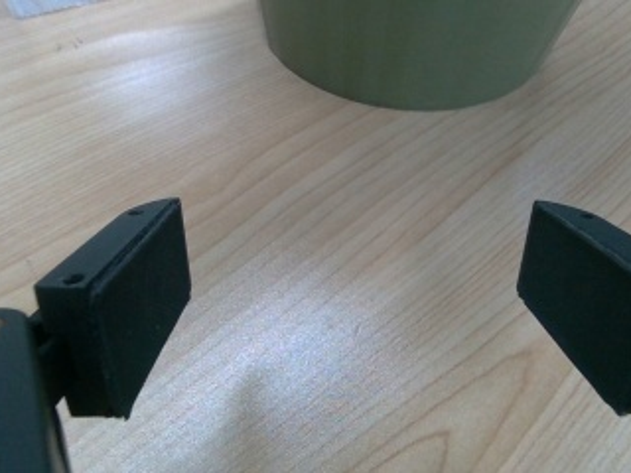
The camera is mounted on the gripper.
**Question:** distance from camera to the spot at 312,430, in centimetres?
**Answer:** Its depth is about 13.0cm.

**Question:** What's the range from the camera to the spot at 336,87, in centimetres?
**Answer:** Its depth is about 20.6cm.

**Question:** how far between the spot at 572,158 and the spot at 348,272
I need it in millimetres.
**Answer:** Looks like 118mm.

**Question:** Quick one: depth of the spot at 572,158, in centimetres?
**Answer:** Estimated at 18.7cm.

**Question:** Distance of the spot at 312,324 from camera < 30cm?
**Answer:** yep

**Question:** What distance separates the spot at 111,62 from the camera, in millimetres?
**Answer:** Somewhere near 226mm.

